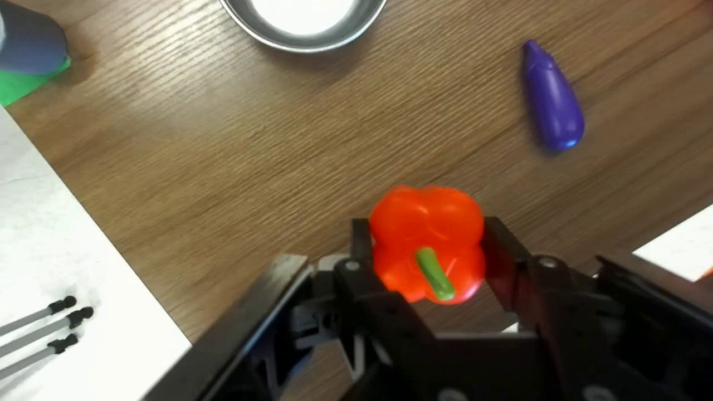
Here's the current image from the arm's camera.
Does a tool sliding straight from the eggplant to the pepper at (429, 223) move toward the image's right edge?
no

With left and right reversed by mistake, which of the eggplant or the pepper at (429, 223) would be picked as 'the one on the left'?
the eggplant

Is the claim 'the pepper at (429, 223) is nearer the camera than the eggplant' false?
no

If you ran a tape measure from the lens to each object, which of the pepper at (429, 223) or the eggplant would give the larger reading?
the eggplant

